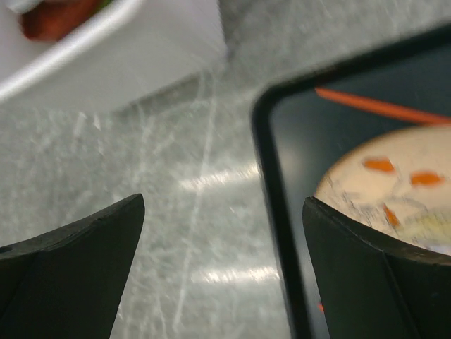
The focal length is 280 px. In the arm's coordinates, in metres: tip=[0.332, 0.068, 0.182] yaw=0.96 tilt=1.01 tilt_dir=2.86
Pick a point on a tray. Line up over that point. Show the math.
Tray: at (304, 131)
Going straight down, the gripper lands at: (299, 192)
Error right in the picture ≈ 0.007 m
Error up in the picture ≈ 0.066 m
Picture right, in the arm's axes = (cos(yaw), sin(yaw)) = (cos(0.96), sin(0.96)) = (0.574, 0.819)
Picture up, in the arm's axes = (-sin(yaw), cos(yaw)) = (-0.819, 0.574)
Move = error right × picture right + error up × picture up = 0.007 × (0.574, 0.819) + 0.066 × (-0.819, 0.574) = (-0.050, 0.044) m
Goal = tip + move = (0.332, 0.068) + (-0.050, 0.044) = (0.282, 0.112) m
Length of the move = √((-0.050)² + 0.044²) = 0.067 m
Lined up already (within 0.02 m)? 0.067 ≥ 0.02, so no
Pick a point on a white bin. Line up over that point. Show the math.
White bin: at (139, 46)
Going straight down, the gripper lands at: (299, 192)
Error right in the picture ≈ -0.106 m
Error up in the picture ≈ 0.130 m
Picture right, in the arm's axes = (cos(yaw), sin(yaw)) = (cos(0.96), sin(0.96)) = (0.574, 0.819)
Picture up, in the arm's axes = (-sin(yaw), cos(yaw)) = (-0.819, 0.574)
Move = error right × picture right + error up × picture up = -0.106 × (0.574, 0.819) + 0.130 × (-0.819, 0.574) = (-0.167, -0.012) m
Goal = tip + move = (0.332, 0.068) + (-0.167, -0.012) = (0.165, 0.056) m
Length of the move = √((-0.167)² + (-0.012)²) = 0.167 m
Lined up already (within 0.02 m)? 0.167 ≥ 0.02, so no
